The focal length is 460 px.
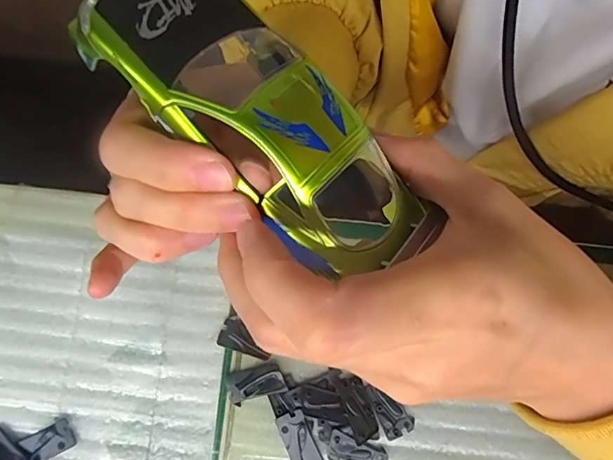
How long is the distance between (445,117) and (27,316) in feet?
1.045

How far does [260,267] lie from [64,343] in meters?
0.213

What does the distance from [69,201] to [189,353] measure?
0.396ft

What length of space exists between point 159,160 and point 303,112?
44 millimetres

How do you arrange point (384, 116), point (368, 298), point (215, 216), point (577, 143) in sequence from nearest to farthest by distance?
point (368, 298) → point (215, 216) → point (577, 143) → point (384, 116)

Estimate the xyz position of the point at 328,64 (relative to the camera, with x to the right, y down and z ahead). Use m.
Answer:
(0.013, -0.098, 0.278)

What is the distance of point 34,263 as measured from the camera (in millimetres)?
276

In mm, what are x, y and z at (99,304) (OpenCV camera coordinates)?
(-122, 44, 270)

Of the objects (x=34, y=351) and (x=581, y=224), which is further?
(x=581, y=224)

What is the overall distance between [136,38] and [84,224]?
0.180 m

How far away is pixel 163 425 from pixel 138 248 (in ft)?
0.514

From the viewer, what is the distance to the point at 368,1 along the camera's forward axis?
26.4 centimetres

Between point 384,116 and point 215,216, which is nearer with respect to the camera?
point 215,216

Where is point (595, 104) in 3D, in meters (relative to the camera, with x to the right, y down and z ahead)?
(0.136, -0.059, 0.222)

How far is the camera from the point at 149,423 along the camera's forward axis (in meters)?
0.260

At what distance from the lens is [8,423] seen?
25.8 centimetres

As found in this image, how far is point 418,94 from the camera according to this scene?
30.1cm

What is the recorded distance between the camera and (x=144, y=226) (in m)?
0.147

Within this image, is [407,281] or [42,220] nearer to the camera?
[407,281]

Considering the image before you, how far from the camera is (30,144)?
1.037 m

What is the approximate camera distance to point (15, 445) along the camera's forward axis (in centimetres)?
25.5

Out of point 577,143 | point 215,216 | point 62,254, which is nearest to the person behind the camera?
point 215,216

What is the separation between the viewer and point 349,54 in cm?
28.0
